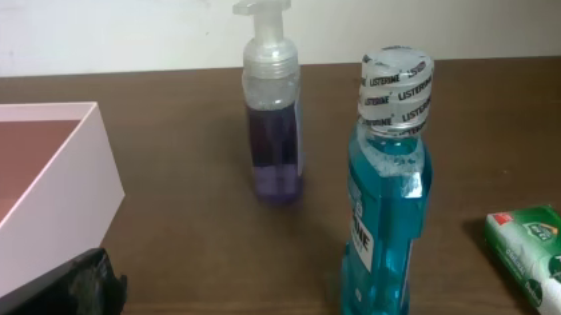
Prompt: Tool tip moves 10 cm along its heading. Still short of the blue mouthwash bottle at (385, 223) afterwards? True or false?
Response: False

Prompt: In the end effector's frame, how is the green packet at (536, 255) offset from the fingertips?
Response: Right by 13.8 cm, down by 12.8 cm and forward by 14.4 cm

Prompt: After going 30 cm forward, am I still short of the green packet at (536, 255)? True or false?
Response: False

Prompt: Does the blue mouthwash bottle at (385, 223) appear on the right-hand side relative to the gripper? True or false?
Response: True

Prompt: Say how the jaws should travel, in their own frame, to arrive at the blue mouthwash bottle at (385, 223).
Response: Right by 2.9 cm, down by 5.5 cm and forward by 8.6 cm

